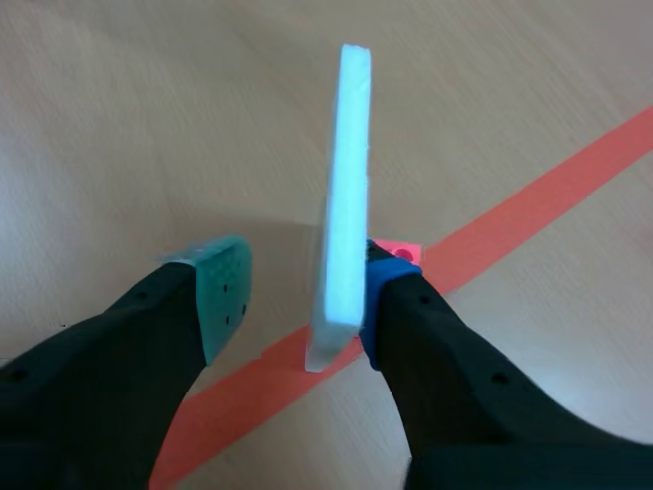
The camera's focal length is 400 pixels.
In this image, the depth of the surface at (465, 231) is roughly 18.3 cm.
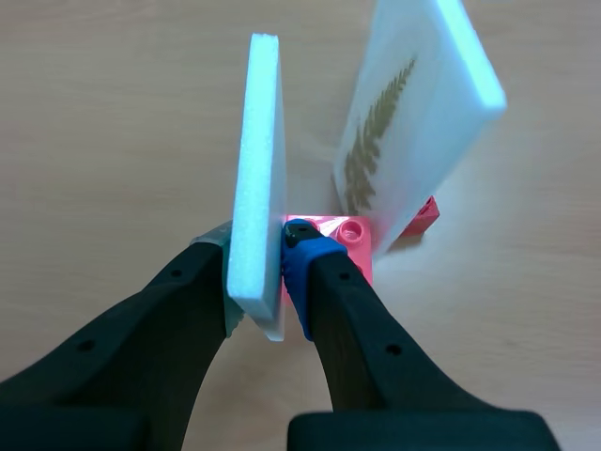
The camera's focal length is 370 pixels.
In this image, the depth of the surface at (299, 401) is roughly 15.9 cm.
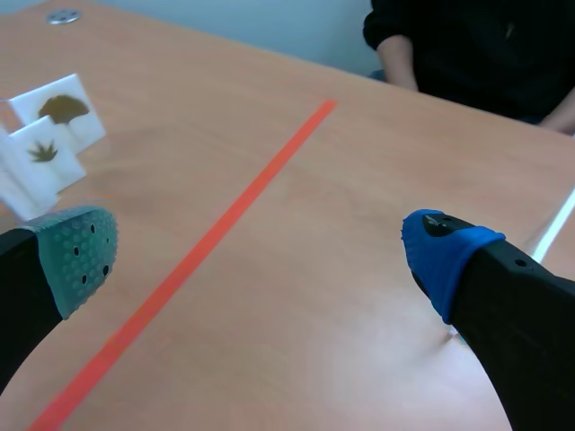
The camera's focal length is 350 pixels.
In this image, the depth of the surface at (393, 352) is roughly 33.6 cm.
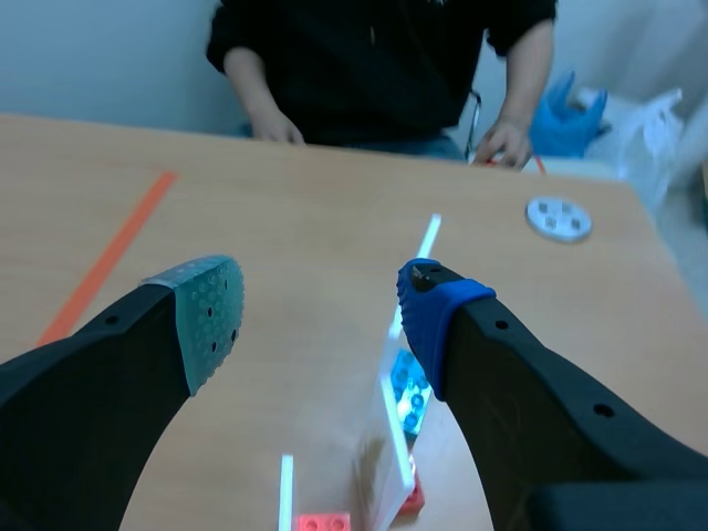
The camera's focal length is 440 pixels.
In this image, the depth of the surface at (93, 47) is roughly 87.1 cm.
